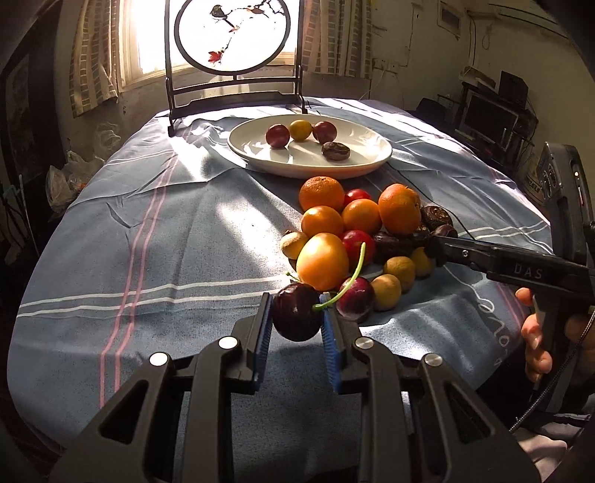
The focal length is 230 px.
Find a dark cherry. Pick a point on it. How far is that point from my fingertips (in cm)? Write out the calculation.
Where the fingertips would meet: at (295, 303), depth ~ 13.1 cm
Dark cherry: at (297, 316), depth ~ 10.2 cm
Ahead = object depth - fingertip depth = 10.2 - 13.1 = -2.9 cm
Right of the fingertips ~ 0.1 cm
Down from the fingertips ~ -0.1 cm
Total distance = sqrt(ahead**2 + right**2 + down**2) = sqrt((-2.9)**2 + 0.1**2 + (-0.1)**2) = 2.9 cm
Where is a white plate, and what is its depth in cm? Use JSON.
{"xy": [308, 167], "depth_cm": 24.0}
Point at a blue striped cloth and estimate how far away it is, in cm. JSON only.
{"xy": [148, 242], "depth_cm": 19.6}
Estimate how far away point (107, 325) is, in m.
0.127
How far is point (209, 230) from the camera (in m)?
0.212
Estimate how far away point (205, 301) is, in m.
0.157
